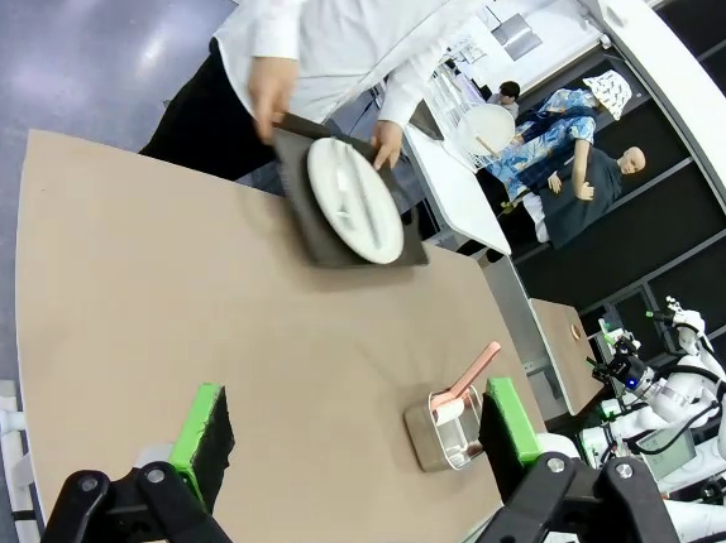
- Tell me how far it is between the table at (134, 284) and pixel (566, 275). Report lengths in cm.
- 473.9 centimeters.
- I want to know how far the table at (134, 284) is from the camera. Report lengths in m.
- 0.429 meters.
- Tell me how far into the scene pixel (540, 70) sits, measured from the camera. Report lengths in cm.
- 432.6 centimeters.
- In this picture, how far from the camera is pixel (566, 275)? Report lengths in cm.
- 453.1 centimeters.
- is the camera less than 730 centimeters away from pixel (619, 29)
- Yes.
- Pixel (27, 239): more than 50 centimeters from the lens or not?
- No.
